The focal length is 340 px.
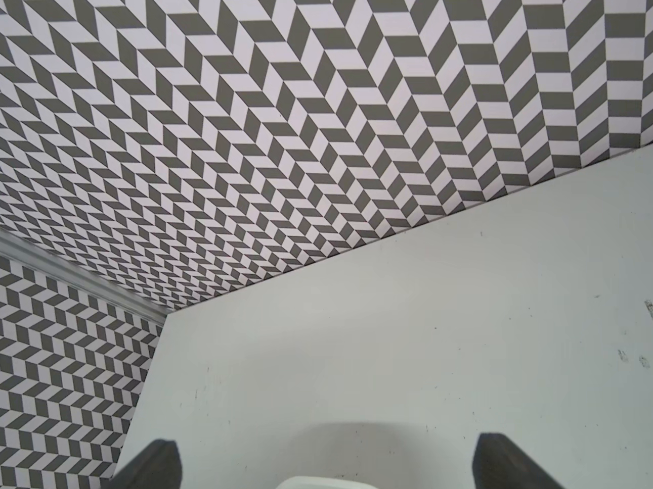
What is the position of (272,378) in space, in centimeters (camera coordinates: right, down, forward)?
(-7.8, 17.8, 47.0)

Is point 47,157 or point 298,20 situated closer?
point 298,20

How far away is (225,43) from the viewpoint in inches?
11.77

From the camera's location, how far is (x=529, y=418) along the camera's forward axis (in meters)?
0.303

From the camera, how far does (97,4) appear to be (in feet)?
0.893

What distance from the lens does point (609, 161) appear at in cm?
37.5

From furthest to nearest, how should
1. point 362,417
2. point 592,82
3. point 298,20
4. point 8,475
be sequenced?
point 8,475 > point 362,417 > point 592,82 > point 298,20

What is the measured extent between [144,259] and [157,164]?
9.92 inches

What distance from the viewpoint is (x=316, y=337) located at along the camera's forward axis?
1.521ft

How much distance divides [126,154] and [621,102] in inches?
20.45

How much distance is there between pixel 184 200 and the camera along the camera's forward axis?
1.546 feet

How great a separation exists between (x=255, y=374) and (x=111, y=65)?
398 millimetres

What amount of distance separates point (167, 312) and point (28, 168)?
1.359ft

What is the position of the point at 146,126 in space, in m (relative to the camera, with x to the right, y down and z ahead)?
(-0.204, -0.125, 0.369)

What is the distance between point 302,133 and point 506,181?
240mm

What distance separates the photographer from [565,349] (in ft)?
1.033

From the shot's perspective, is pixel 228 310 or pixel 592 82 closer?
pixel 592 82

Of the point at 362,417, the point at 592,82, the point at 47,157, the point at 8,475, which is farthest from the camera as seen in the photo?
the point at 8,475

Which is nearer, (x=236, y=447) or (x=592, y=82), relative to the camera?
(x=592, y=82)

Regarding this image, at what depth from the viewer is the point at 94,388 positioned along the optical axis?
632mm

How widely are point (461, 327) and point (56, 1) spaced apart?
469mm

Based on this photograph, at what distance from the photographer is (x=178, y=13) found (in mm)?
279

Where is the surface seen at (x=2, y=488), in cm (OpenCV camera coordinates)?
(-52.6, 36.8, 49.5)
